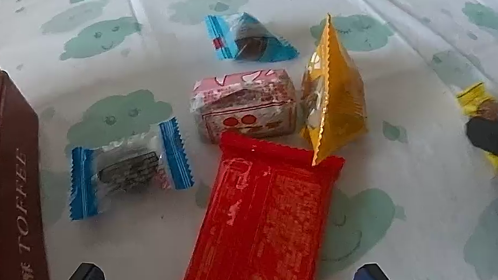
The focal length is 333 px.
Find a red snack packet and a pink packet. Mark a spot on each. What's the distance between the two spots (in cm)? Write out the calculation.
Red snack packet: at (259, 262), depth ≈ 13.4 cm
Pink packet: at (244, 103), depth ≈ 15.1 cm
Gap in the image plane ≈ 6.9 cm
Depth gap = 15.1 - 13.4 = 1.7 cm
Distance = sqrt(gap in the image plane^2 + depth gap^2) = sqrt(6.9^2 + 1.7^2) = 7.1 cm
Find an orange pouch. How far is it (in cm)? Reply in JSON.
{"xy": [331, 100], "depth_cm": 14.2}
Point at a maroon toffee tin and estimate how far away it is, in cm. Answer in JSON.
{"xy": [15, 198], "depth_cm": 13.7}
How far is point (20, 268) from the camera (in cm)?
12.2
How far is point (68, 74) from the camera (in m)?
0.21
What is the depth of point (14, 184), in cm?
13.9
